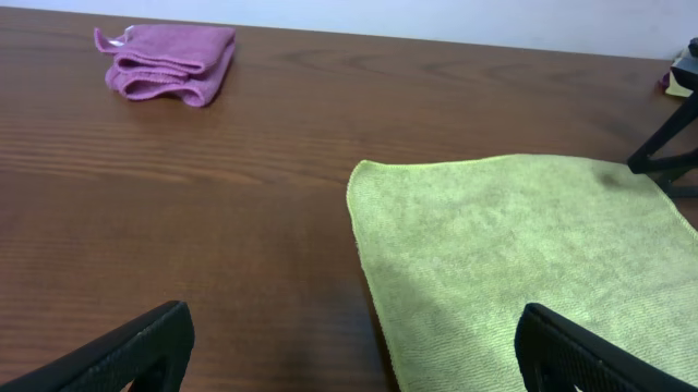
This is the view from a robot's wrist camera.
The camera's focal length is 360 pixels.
The surface at <543, 76> is how far from the camera? Answer in cm.
52.8
depth of the surface at <389, 256>
Answer in cm.
27.2
Depth of the surface at <70, 44> from the viewer? Answer in cm.
46.1
What depth would a depth sensor at the camera report for the surface at <603, 176>? Answer in cm.
36.9
Give an estimate of the distance between the surface at <389, 256> and the surface at <543, 76>. Answer in cm.
42.8
